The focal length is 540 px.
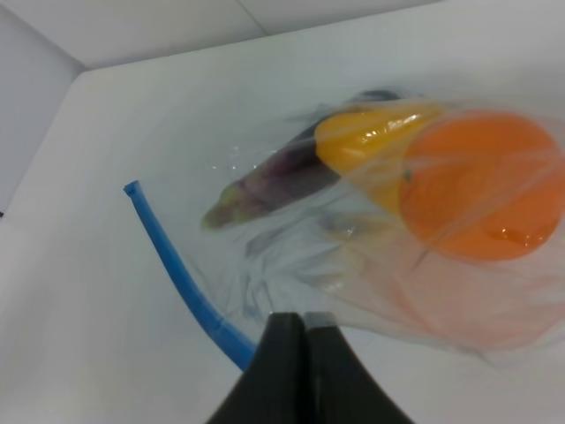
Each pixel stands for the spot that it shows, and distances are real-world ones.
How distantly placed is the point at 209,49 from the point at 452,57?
28.1cm

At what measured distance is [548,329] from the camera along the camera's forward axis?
275 mm

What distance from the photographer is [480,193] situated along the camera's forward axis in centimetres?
28.6

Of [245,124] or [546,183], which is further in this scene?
[245,124]

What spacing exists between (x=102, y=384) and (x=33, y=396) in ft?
0.32

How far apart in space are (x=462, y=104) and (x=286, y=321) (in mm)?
292

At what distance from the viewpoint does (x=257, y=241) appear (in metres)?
0.40

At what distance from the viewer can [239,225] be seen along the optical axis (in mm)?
424

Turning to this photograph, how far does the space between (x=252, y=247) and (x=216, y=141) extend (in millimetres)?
140

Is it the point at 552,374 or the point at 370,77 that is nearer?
the point at 552,374

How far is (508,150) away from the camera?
0.28 meters

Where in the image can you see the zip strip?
[190,286]

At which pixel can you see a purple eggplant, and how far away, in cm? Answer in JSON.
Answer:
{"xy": [282, 175], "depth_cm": 40.5}

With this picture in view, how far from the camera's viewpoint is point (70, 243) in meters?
0.58

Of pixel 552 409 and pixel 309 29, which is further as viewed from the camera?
pixel 309 29

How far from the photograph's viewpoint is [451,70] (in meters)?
0.38

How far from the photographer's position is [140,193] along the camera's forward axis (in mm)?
535

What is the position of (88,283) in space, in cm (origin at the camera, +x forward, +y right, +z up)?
(52.8, -19.1, -6.9)

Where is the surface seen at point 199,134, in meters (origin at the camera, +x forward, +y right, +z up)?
(0.522, -0.083, 0.076)
